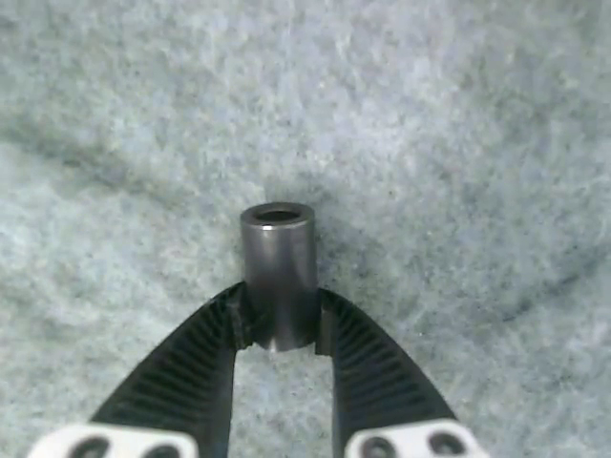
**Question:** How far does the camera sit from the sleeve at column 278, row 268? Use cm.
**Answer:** 10.3cm.

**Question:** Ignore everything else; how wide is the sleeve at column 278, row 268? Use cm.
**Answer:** 1.8cm.

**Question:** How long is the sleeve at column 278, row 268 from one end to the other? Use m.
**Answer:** 0.038m.

